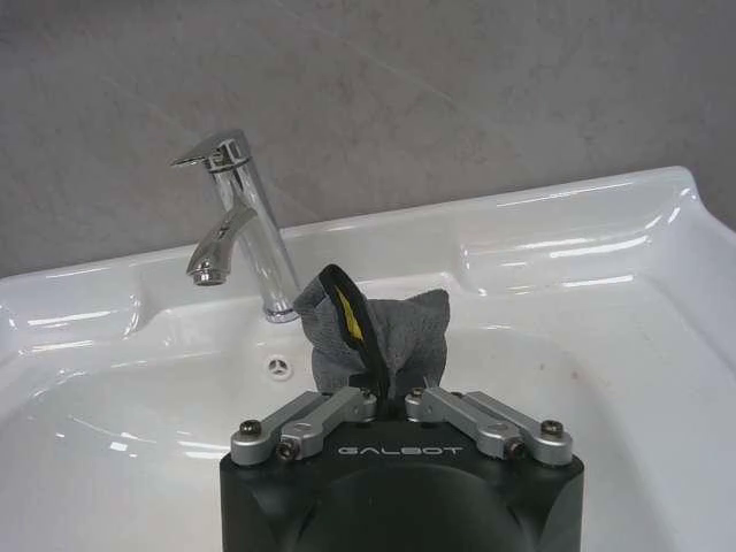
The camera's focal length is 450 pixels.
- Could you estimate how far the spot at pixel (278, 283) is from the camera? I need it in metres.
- Around 0.456m.
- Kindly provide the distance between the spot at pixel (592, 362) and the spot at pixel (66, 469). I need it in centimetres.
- Around 48.8cm.
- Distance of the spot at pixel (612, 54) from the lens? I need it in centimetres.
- Around 39.6cm.
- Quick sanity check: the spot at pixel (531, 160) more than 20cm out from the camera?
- Yes.
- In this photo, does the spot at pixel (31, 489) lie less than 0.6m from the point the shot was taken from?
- Yes.
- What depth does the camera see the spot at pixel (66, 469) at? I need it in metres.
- Around 0.434m.
